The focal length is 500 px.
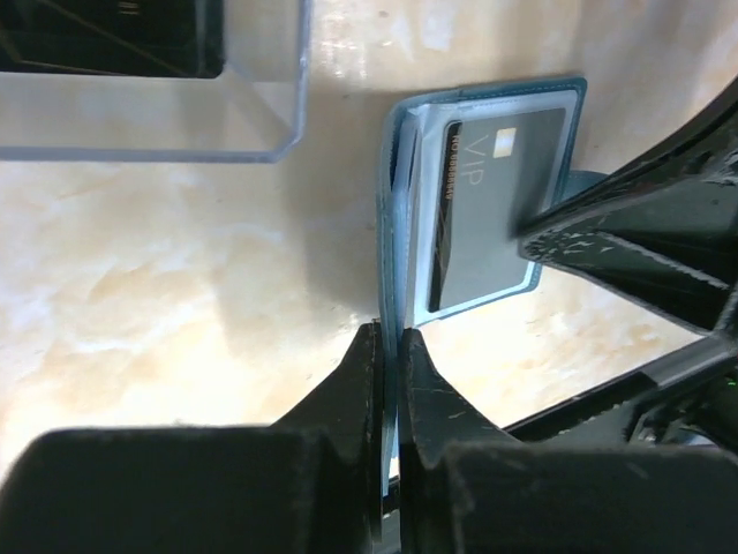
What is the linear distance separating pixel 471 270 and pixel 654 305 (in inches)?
2.86

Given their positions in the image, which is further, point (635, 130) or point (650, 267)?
point (635, 130)

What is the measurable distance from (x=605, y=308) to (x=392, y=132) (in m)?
0.200

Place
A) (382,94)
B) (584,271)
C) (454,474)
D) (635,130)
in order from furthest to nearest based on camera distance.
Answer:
(635,130)
(584,271)
(382,94)
(454,474)

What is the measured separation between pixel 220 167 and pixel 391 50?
64 mm

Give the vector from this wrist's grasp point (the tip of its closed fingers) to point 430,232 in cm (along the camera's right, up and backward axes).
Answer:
(1.8, 3.6, -4.3)

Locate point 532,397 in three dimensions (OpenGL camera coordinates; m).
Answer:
(0.107, -0.079, -0.321)

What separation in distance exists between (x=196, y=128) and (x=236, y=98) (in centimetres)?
1.4

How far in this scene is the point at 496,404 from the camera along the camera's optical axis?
0.306m

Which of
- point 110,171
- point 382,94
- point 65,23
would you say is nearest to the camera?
point 65,23

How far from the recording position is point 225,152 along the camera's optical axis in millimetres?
152

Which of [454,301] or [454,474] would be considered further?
[454,301]

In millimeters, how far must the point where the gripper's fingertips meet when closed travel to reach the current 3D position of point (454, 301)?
81

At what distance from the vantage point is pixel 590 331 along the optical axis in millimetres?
305

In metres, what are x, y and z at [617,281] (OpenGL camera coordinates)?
(0.098, -0.002, -0.191)

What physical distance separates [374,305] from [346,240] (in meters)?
0.038

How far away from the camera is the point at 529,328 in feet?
0.899

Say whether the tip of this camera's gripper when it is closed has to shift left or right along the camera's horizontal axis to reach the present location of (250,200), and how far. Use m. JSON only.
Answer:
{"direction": "left", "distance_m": 0.045}

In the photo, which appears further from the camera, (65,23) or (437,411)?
(65,23)

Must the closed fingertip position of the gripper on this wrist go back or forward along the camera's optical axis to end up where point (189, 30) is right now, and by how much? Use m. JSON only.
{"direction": "back", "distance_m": 0.033}

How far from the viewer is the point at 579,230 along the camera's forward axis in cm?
18.8

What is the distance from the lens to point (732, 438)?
1.303 ft

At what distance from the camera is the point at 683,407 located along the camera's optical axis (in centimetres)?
42.0

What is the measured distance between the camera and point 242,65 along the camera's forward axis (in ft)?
0.461

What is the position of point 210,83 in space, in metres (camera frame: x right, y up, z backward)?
(-0.044, 0.054, -0.140)

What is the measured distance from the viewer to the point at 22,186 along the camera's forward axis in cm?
13.5

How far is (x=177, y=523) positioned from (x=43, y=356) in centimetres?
16.3
